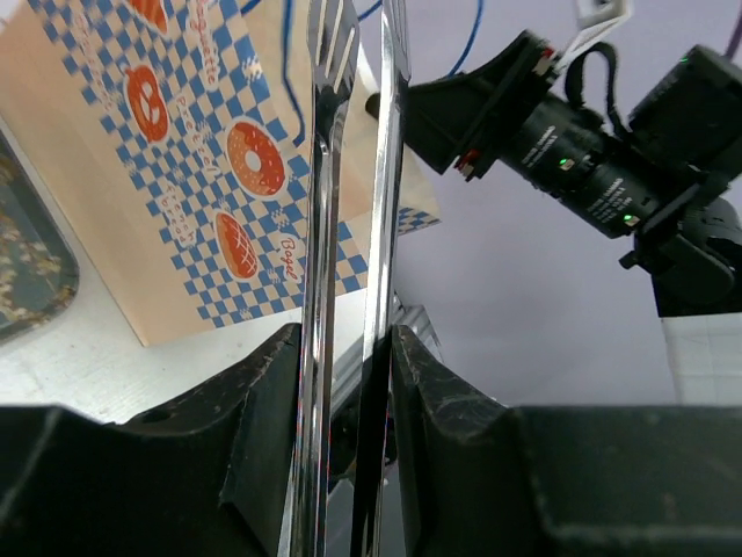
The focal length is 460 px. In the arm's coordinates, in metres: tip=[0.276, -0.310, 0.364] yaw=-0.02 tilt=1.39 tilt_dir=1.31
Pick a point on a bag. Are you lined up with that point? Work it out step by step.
Bag: pixel (140, 107)
Going straight down, the gripper lands at: (346, 334)
Error right in the image ≈ -0.013 m
Error up in the image ≈ 0.189 m
Image right, in the arm's axes = (cos(yaw), sin(yaw)) = (cos(-0.02), sin(-0.02)) = (1.000, -0.020)
Image up, in the arm's axes = (-sin(yaw), cos(yaw)) = (0.020, 1.000)
Move = error right * image right + error up * image up = -0.013 * (1.000, -0.020) + 0.189 * (0.020, 1.000) = (-0.009, 0.189) m
New position = tip + move = (0.276, -0.310) + (-0.009, 0.189) = (0.267, -0.121) m
Distance to move = sqrt((-0.009)^2 + 0.189^2) = 0.189 m
Lined up (within 0.02 m)? 0.189 >= 0.02, so no
